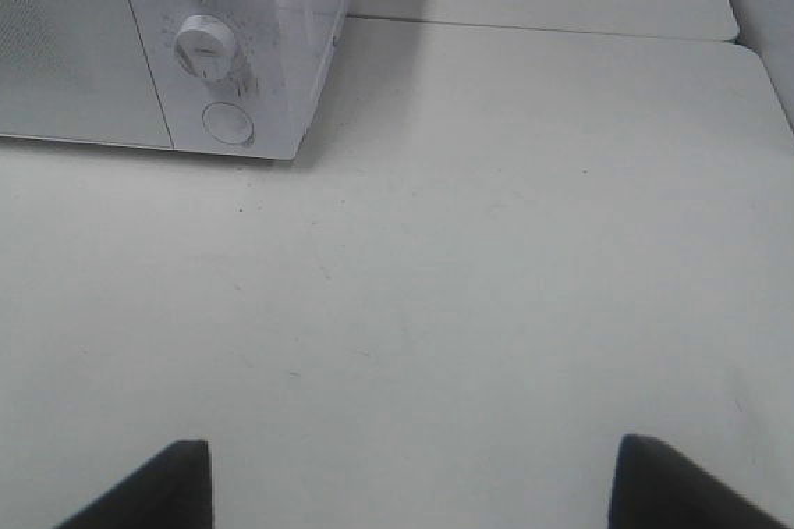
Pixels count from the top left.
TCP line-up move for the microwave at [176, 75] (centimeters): left 15.2, up 4.9
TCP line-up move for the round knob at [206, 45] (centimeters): left 12.1, up 6.9
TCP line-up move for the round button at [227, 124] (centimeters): left 12.4, up 1.6
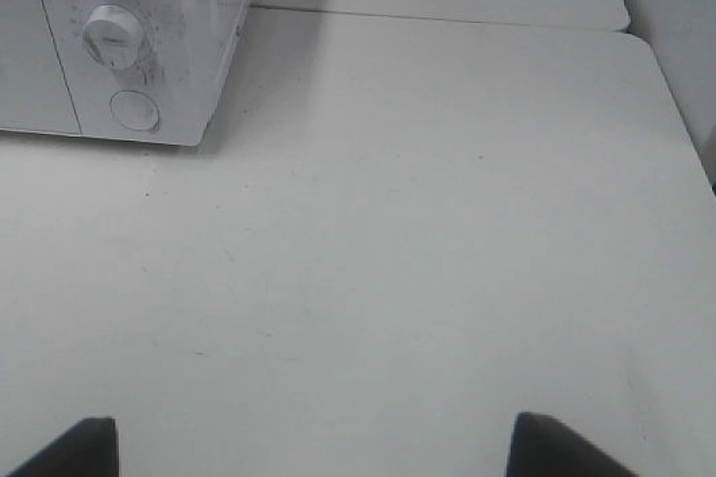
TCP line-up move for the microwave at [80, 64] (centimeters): left 15.5, up 4.9
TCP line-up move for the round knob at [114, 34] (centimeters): left 12.1, up 6.9
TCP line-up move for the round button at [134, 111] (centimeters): left 12.4, up 1.6
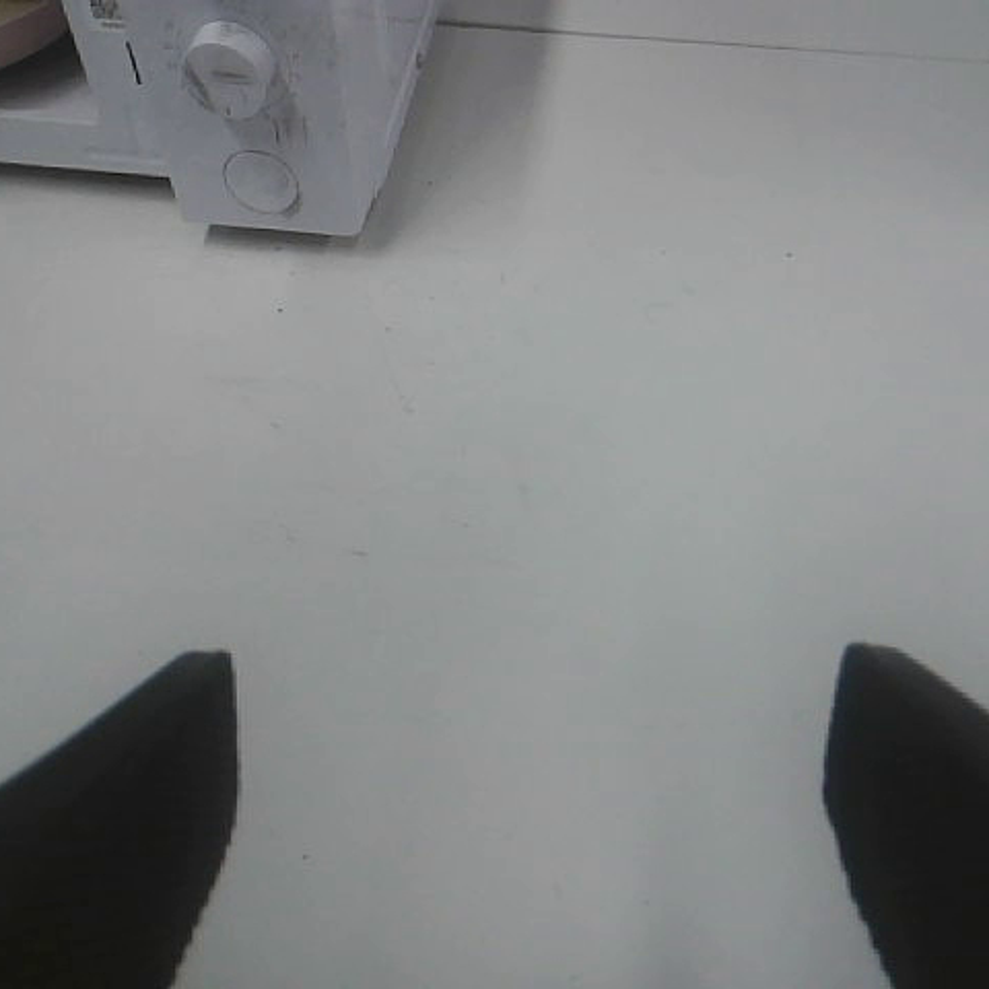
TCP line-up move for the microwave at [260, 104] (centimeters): left 11.1, up 5.4
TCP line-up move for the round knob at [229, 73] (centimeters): left 12.1, up 6.7
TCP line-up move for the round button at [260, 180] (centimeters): left 12.4, up 1.8
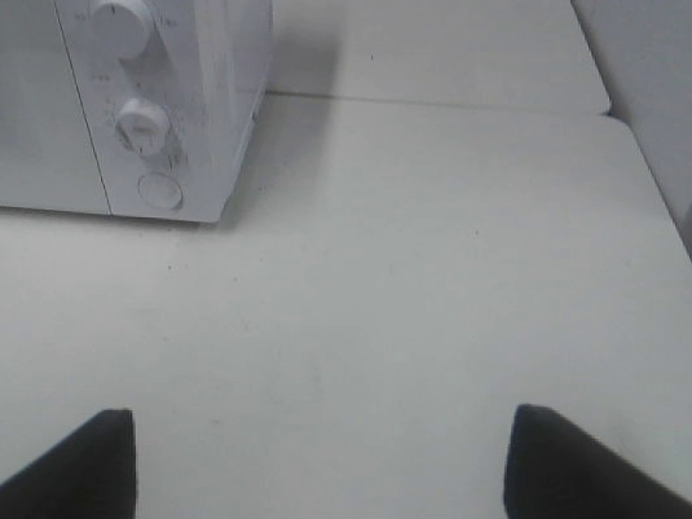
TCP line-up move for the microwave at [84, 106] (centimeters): left 16.6, up 2.4
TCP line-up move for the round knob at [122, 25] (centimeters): left 12.0, up 7.9
